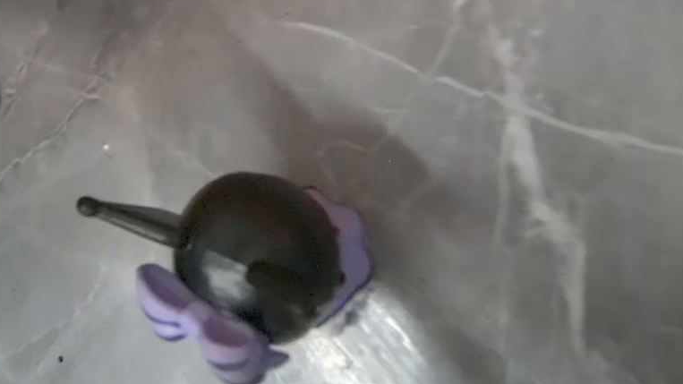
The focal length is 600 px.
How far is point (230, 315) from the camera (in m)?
0.12
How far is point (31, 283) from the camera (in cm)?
19.6
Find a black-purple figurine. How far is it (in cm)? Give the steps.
Pixel: (270, 253)
Opposite edges: (142, 307), (320, 193)
Size in the image = √((320 - 142)² + (307 - 193)²) = 211 px
Physical size ≈ 4.1 cm
Depth = focal length × physical size / size in the image = 600 × 4.1 / 211 = 11.7 cm
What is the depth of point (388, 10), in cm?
15.8
